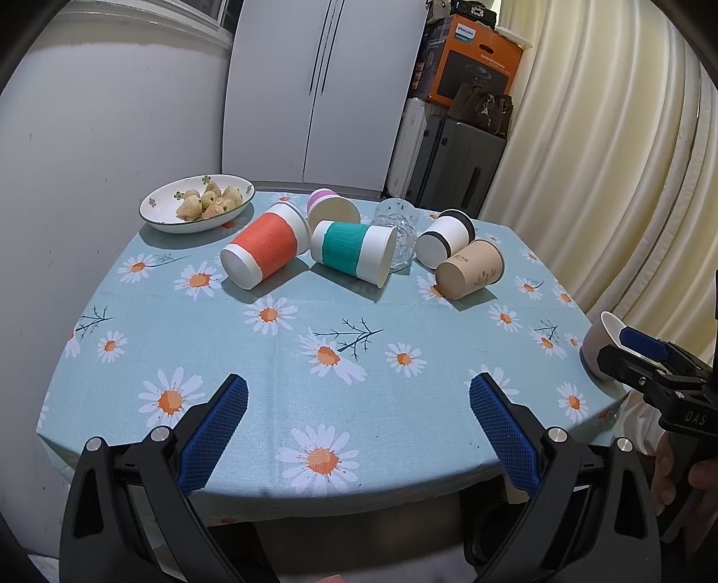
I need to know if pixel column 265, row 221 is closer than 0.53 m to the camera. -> yes
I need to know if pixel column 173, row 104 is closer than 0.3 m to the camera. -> no
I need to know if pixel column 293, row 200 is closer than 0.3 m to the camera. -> no
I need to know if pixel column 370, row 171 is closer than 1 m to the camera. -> no
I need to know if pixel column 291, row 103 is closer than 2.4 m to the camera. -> yes
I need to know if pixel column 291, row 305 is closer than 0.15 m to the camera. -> no
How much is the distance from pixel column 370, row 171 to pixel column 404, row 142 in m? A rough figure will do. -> about 0.28 m
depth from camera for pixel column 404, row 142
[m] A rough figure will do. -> about 1.39 m
